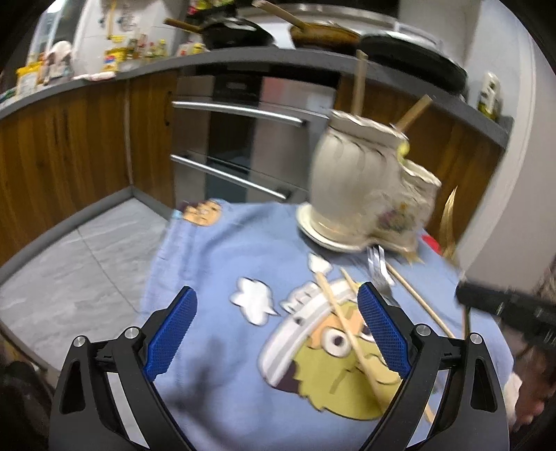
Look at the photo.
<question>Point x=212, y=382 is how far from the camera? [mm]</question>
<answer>110</answer>
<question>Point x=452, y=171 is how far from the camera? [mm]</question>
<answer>362</answer>
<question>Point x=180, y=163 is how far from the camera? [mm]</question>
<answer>768</answer>
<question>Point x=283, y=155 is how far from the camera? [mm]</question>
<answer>563</answer>
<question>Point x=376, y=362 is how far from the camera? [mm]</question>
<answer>140</answer>
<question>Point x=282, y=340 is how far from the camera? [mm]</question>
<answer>150</answer>
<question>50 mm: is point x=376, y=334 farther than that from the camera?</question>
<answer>Yep.</answer>
